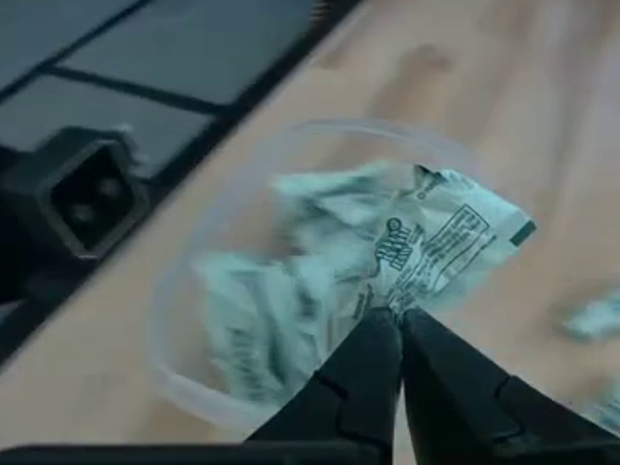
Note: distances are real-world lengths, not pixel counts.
Distance, the point at x=142, y=142 to the point at x=597, y=228?
Roughly 63.3 in
Please give distance of the point at x=96, y=312 from the point at x=340, y=60.
Roughly 9.2 in
Camera distance of the point at x=340, y=60?
Roughly 14.8 in
Has the point at x=139, y=335 got more than 20 in of space between it and the camera? True or false?
False
